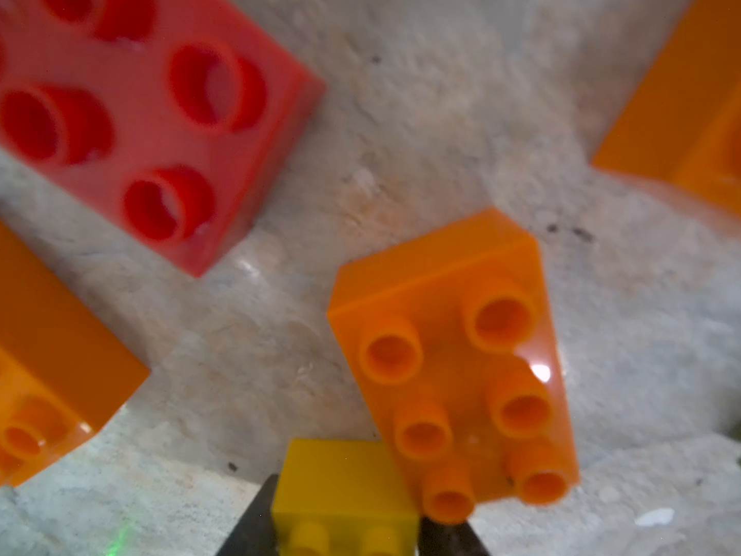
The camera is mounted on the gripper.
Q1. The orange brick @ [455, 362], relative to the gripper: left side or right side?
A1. right

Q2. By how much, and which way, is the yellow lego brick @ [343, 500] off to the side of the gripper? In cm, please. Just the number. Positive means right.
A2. -0.2

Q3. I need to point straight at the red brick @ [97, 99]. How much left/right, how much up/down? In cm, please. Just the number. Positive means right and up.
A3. [-3.2, 8.8]

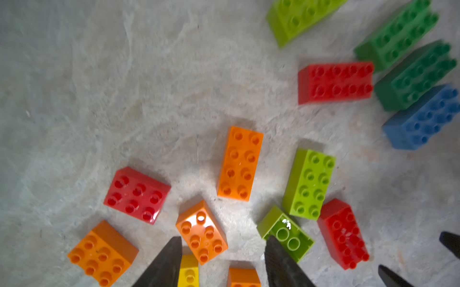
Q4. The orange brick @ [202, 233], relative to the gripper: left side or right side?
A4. left

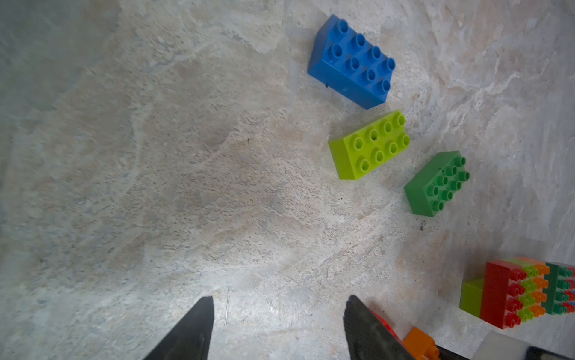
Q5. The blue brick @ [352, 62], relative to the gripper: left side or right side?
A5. right

